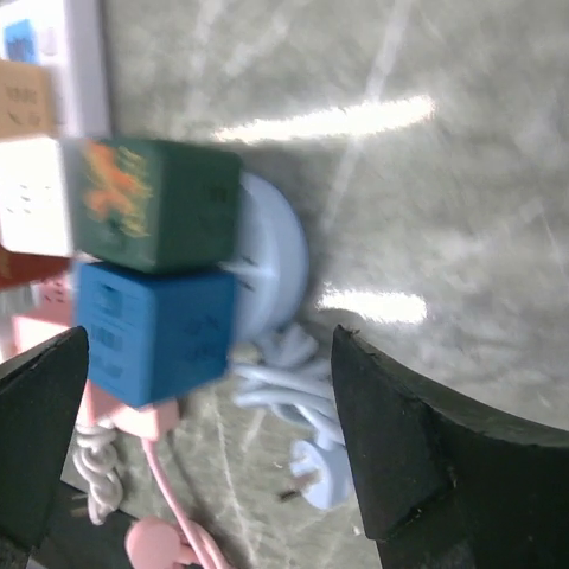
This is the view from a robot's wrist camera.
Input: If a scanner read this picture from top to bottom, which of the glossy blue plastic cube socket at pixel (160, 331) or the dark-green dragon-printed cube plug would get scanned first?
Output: The dark-green dragon-printed cube plug.
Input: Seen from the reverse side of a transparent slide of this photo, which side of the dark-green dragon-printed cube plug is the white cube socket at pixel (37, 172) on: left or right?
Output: Right.
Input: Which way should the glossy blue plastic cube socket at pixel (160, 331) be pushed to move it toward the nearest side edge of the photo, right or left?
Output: Left.
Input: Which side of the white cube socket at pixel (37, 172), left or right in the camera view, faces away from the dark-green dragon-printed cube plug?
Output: Left.
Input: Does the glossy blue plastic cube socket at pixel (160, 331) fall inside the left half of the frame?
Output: Yes.
